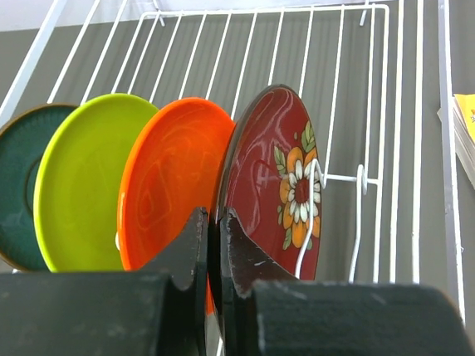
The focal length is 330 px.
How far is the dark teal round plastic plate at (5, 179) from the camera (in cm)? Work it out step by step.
Actual size ≈ 10.4 cm
Opposite edges: (5, 260), (31, 110)
Size in pixels = sqrt((31 - 5)^2 + (260 - 110)^2) = 152 px
Depth = focal length * actual size / size in pixels = 330 * 10.4 / 152 = 22.6 cm
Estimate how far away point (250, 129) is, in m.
0.16
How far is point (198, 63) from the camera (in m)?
0.37
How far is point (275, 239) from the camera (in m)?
0.19
